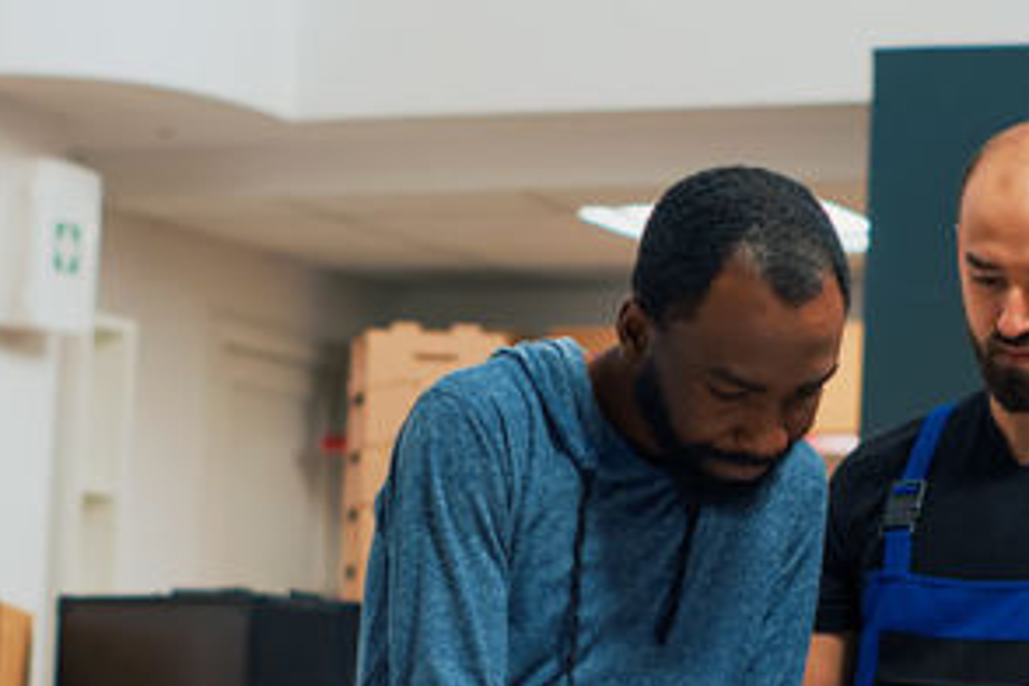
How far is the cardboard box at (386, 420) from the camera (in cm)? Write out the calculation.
Endpoints: (348, 448), (426, 386)
True size ≈ 32.8 cm
Size in pixels = sqrt((426 - 348)^2 + (448 - 386)^2) = 100 px
Focal length ≈ 2300 px
Distance = focal length * true size / size in pixels = 2300 * 32.8 / 100 = 754.4 cm
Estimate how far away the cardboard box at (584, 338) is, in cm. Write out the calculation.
Endpoints: (544, 336), (616, 333)
True size ≈ 25.4 cm
Size in pixels = sqrt((616 - 544)^2 + (336 - 333)^2) = 72 px
Distance = focal length * true size / size in pixels = 2300 * 25.4 / 72 = 811.4 cm
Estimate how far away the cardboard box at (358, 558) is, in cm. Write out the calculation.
Endpoints: (358, 508), (353, 600)
True size ≈ 30.5 cm
Size in pixels = sqrt((358 - 353)^2 + (600 - 508)^2) = 92 px
Distance = focal length * true size / size in pixels = 2300 * 30.5 / 92 = 762.5 cm
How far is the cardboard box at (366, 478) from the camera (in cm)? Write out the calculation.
Endpoints: (366, 448), (366, 510)
True size ≈ 20.1 cm
Size in pixels = 510 - 448 = 62 px
Distance = focal length * true size / size in pixels = 2300 * 20.1 / 62 = 745.6 cm
